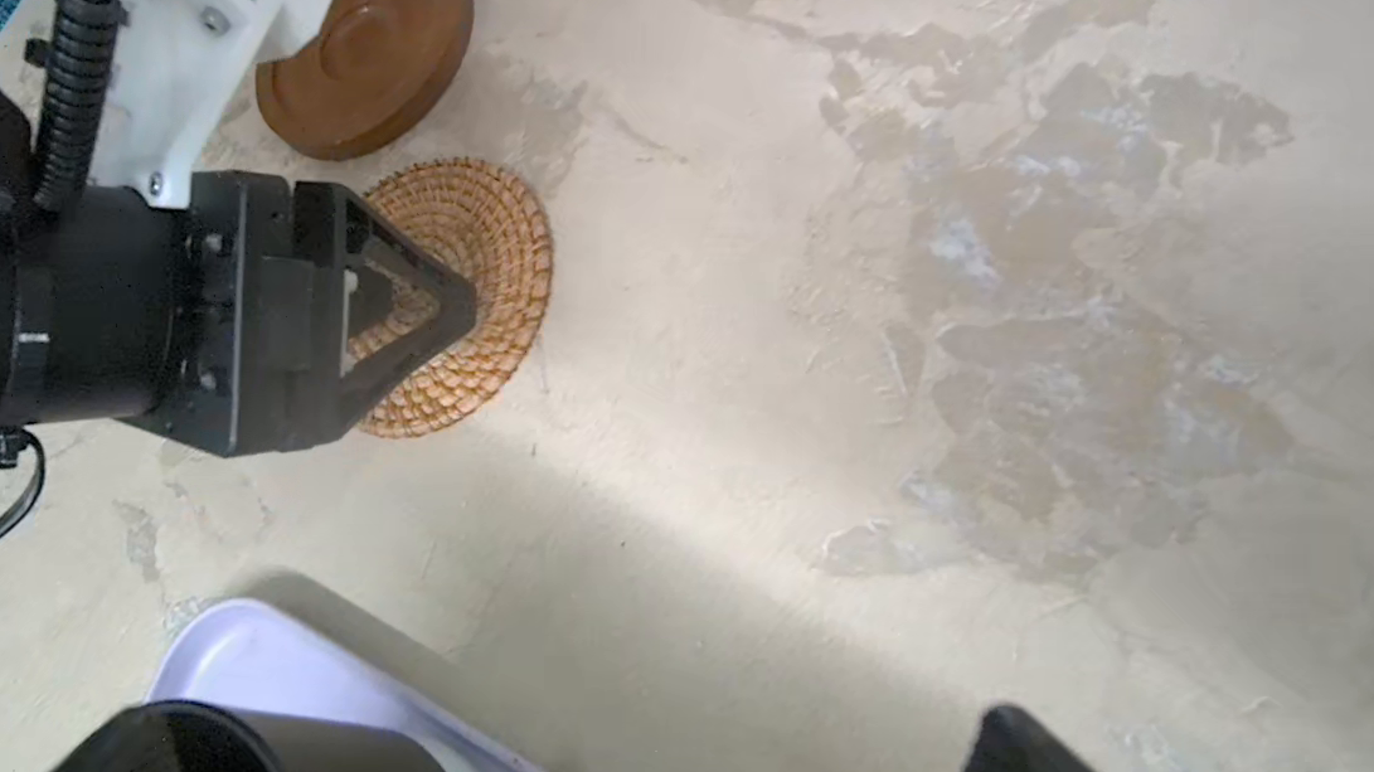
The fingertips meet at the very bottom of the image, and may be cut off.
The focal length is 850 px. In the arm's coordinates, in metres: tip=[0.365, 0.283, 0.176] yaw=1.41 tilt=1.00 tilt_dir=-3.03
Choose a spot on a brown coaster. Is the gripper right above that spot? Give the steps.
Brown coaster: at (345, 96)
Where the gripper would land: (790, 755)
Gap right in the picture ~ -0.161 m
Gap up in the picture ~ 0.240 m
Picture right, in the arm's axes = (cos(yaw), sin(yaw)) = (cos(1.41), sin(1.41)) = (0.160, 0.987)
Picture up, in the arm's axes = (-sin(yaw), cos(yaw)) = (-0.987, 0.160)
Move = gap right * picture right + gap up * picture up = -0.161 * (0.160, 0.987) + 0.240 * (-0.987, 0.160) = (-0.263, -0.121) m
Goal = tip + move = (0.365, 0.283) + (-0.263, -0.121) = (0.102, 0.162) m
Length of the move = sqrt((-0.263)**2 + (-0.121)**2) = 0.289 m
Lined up (within 0.02 m)? 0.289 >= 0.02, so no
